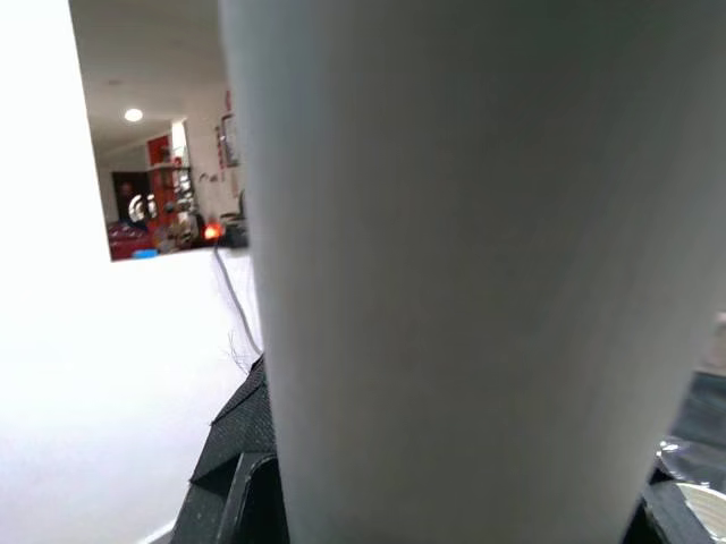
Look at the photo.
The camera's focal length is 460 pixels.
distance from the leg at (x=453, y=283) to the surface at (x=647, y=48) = 1.0 inches
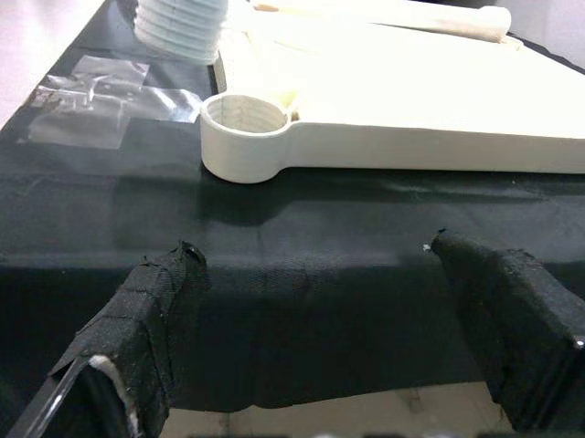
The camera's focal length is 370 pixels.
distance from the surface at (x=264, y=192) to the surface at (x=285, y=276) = 2.3 inches
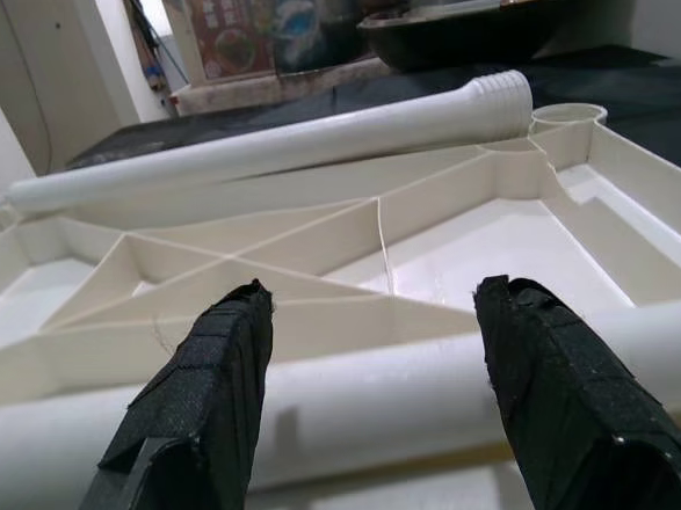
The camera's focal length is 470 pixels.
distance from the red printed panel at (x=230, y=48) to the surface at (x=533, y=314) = 43.4 inches
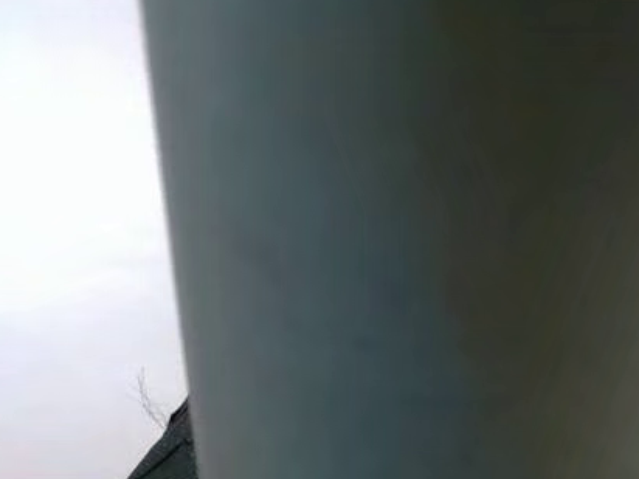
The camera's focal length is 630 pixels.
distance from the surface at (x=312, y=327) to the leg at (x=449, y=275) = 0.4 inches
